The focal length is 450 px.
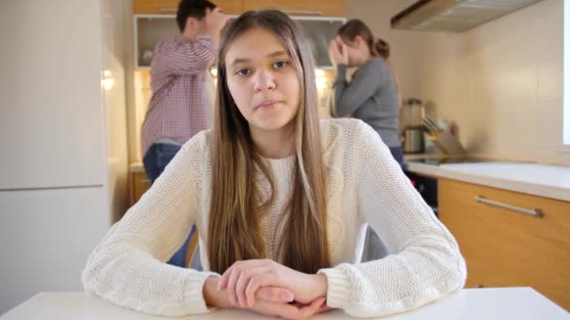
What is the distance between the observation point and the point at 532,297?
632 mm

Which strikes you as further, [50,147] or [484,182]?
[50,147]

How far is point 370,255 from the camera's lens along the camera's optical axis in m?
1.96

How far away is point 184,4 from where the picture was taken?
203 centimetres

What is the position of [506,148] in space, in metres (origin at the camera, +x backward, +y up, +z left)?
(-2.22, 0.06, -1.10)

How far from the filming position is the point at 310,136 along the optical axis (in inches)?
38.4

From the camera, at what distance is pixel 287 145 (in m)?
1.06

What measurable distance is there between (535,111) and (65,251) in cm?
215

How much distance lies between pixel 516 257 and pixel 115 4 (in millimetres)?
2190

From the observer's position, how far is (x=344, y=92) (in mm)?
2103

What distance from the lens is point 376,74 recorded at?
201 centimetres

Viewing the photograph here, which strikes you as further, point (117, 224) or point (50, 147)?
point (50, 147)

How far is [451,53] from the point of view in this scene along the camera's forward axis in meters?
2.78

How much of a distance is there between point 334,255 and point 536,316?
47 centimetres

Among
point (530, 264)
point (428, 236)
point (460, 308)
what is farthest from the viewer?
point (530, 264)

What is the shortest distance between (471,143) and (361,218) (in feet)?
5.89

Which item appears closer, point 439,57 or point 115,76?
point 115,76

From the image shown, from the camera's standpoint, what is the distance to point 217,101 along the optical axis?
103 cm

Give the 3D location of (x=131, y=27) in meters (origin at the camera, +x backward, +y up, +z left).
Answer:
(-2.70, 0.79, 0.92)

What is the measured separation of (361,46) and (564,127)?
93 centimetres

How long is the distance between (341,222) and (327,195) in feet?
0.23

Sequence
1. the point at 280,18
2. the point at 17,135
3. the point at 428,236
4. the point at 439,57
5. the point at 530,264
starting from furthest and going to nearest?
1. the point at 439,57
2. the point at 17,135
3. the point at 530,264
4. the point at 280,18
5. the point at 428,236

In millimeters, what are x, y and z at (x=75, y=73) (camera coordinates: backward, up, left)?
(-1945, 371, 901)
